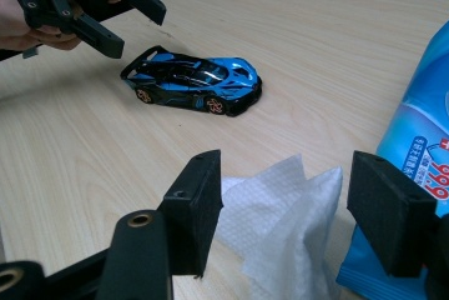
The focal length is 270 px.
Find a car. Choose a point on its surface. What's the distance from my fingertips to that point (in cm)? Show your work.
Where the fingertips would meet: pixel (280, 165), depth ≈ 11.2 cm
Car: pixel (178, 80), depth ≈ 27.6 cm
Ahead = object depth - fingertip depth = 27.6 - 11.2 = 16.4 cm
Right of the fingertips ≈ -9.1 cm
Down from the fingertips ≈ -7.7 cm
Straight-line distance = sqrt(ahead^2 + right^2 + down^2) = sqrt(16.4^2 + (-9.1)^2 + (-7.7)^2) = 20.3 cm
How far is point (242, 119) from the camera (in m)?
0.262
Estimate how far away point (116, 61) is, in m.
0.391
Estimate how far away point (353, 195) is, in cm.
9.8
